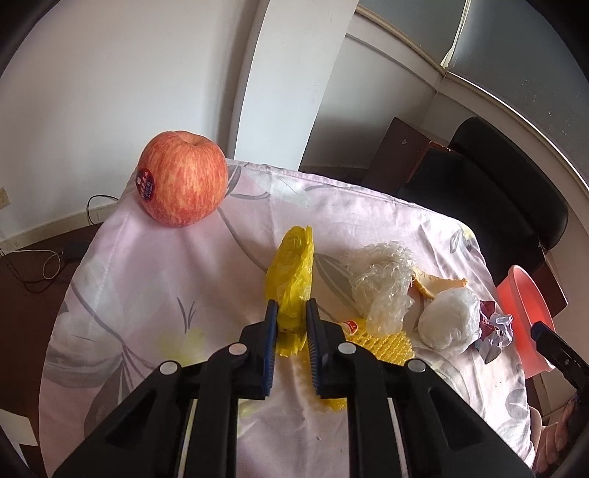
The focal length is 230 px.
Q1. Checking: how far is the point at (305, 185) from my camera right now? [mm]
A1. 253

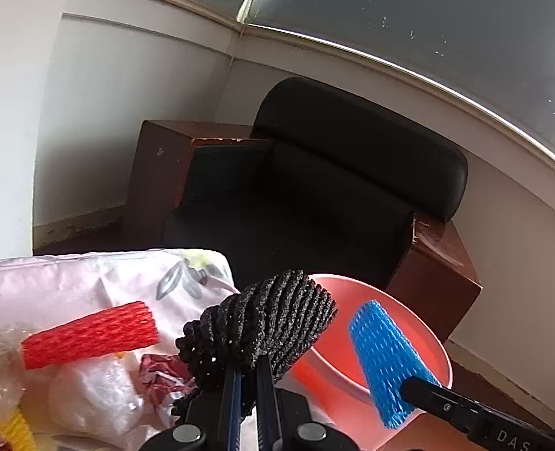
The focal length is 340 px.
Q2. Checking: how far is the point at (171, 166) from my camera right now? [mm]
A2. 831

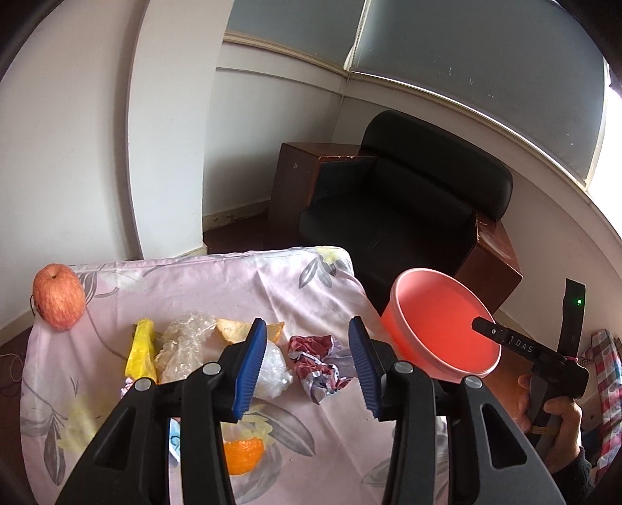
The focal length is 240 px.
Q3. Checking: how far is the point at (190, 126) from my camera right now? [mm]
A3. 601

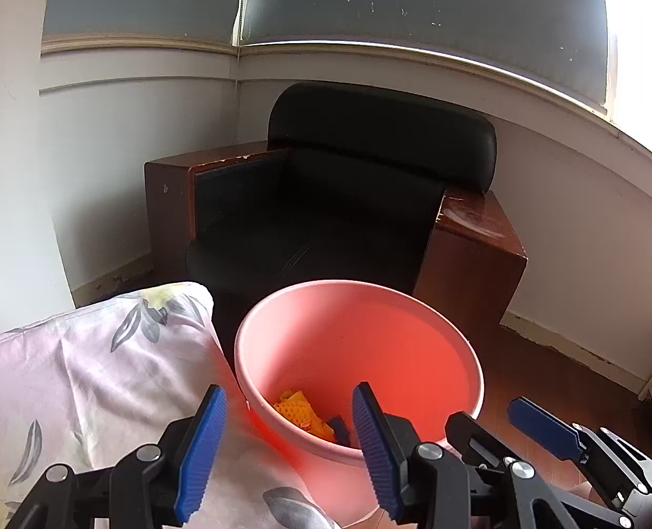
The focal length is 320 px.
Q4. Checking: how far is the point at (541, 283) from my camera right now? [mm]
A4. 1130

